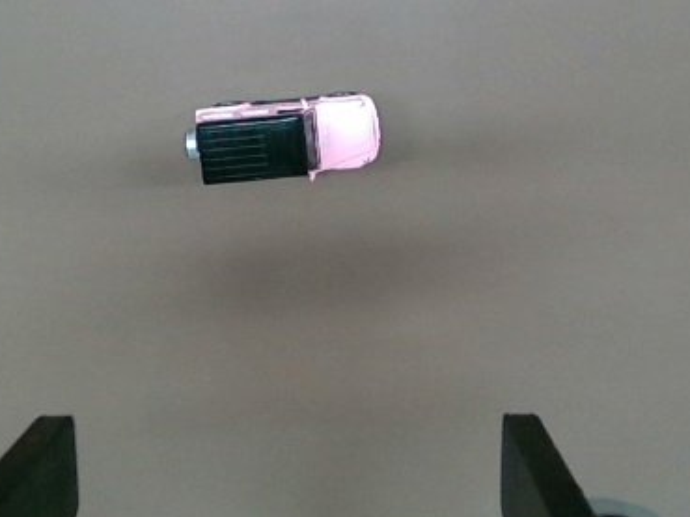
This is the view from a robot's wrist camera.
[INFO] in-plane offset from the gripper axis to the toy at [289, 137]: Left: 0.8 inches / up: 1.9 inches
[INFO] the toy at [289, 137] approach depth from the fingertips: 12.3 inches
